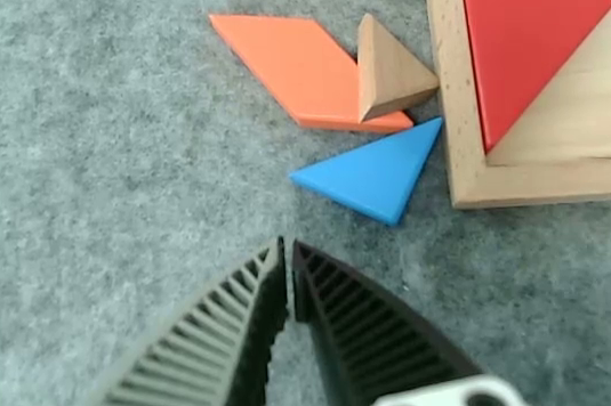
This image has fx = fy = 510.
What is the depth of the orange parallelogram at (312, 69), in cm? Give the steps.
Actual size ≈ 2.6 cm
Edges: (278, 102), (339, 43)
Size in the image = sqrt((339 - 278)^2 + (102 - 43)^2) = 85 px
Distance = focal length * actual size / size in the image = 510 * 2.6 / 85 = 15.6 cm
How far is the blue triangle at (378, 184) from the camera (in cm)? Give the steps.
Actual size ≈ 2.5 cm
Edges: (364, 145), (394, 225)
Size in the image = sqrt((394 - 364)^2 + (225 - 145)^2) = 85 px
Distance = focal length * actual size / size in the image = 510 * 2.5 / 85 = 15.0 cm
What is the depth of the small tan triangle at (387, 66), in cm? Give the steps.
Actual size ≈ 2.1 cm
Edges: (358, 67), (426, 66)
Size in the image = sqrt((426 - 358)^2 + (67 - 66)^2) = 68 px
Distance = focal length * actual size / size in the image = 510 * 2.1 / 68 = 15.8 cm
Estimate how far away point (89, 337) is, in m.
0.152
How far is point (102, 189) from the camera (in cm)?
16.4
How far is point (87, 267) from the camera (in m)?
0.158
